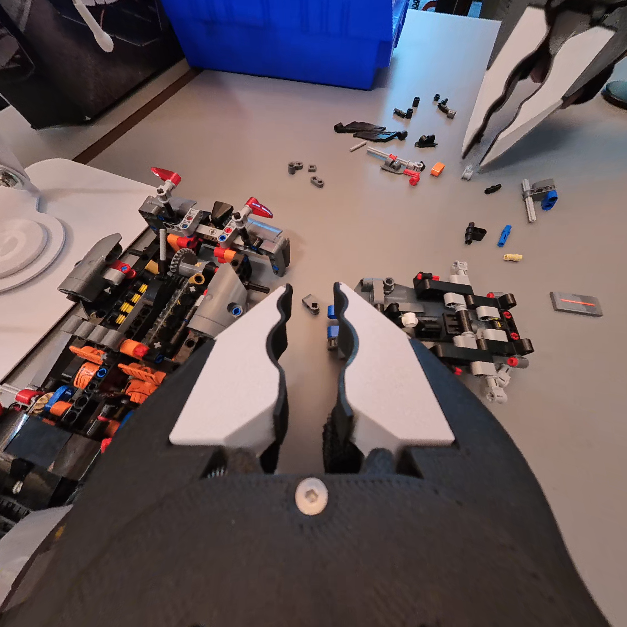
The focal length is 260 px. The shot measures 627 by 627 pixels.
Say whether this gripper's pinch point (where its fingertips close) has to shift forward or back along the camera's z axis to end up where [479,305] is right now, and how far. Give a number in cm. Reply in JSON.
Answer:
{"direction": "forward", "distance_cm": 3.1}

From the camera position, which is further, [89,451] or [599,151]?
[599,151]

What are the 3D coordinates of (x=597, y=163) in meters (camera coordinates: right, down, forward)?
(0.299, -0.159, 0.277)

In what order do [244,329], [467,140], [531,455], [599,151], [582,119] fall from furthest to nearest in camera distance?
[582,119], [599,151], [467,140], [531,455], [244,329]

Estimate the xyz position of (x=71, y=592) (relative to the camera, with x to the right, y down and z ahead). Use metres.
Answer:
(-0.036, 0.041, 0.039)

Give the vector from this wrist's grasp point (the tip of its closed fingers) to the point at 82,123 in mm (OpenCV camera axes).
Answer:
(-278, -213, 165)

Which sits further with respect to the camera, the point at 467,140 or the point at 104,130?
the point at 104,130

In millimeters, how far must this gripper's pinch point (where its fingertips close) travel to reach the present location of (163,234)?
99

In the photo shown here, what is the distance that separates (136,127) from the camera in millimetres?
313

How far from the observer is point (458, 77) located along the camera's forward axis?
0.362 m

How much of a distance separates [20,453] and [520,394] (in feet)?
0.903

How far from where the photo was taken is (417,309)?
0.629 ft

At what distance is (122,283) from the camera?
18.0 centimetres

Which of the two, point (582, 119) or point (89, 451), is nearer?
point (89, 451)

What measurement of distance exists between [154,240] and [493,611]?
23.8 cm

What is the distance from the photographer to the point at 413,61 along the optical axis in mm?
383

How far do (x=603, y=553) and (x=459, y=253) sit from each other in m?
0.199

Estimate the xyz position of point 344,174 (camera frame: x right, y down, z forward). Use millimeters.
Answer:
(32, -144, 273)

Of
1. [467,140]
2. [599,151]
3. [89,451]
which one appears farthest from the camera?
[599,151]

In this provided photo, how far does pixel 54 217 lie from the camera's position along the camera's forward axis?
0.768ft

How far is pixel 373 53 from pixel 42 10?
336 millimetres

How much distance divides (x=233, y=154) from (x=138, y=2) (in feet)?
0.791

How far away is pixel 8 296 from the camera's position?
203 mm

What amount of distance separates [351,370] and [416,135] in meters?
0.330

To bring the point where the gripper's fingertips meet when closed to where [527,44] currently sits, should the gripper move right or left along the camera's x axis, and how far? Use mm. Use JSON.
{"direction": "right", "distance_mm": 174}

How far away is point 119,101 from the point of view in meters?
0.339

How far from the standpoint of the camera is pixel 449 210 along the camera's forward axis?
0.249 metres
